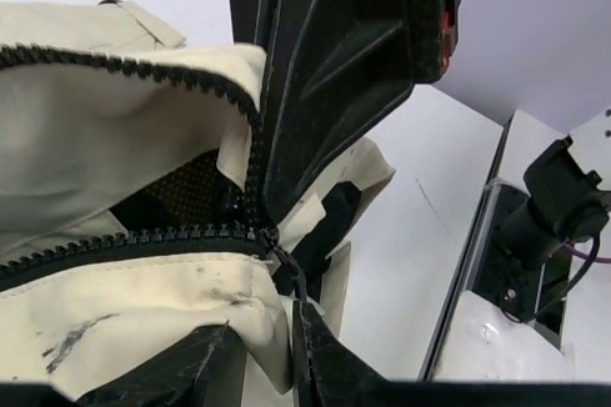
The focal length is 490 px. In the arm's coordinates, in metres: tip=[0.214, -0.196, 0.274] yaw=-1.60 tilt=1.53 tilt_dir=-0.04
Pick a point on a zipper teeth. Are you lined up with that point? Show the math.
Zipper teeth: at (3, 58)
Going straight down, the gripper lands at: (267, 310)
Offset right in the picture ≈ -0.076 m
Offset up in the picture ≈ 0.031 m
Picture right, in the arm's axes = (cos(yaw), sin(yaw)) = (cos(-1.60), sin(-1.60)) = (-0.029, -1.000)
Picture up, in the arm's axes = (-sin(yaw), cos(yaw)) = (1.000, -0.029)
Move = offset right · picture right + offset up · picture up = -0.076 · (-0.029, -1.000) + 0.031 · (1.000, -0.029) = (0.033, 0.075) m
New position = tip + move = (0.214, -0.196) + (0.033, 0.075) = (0.247, -0.121) m
Length of the move = √(0.033² + 0.075²) = 0.082 m
Lined up (within 0.02 m)? 0.082 ≥ 0.02, so no
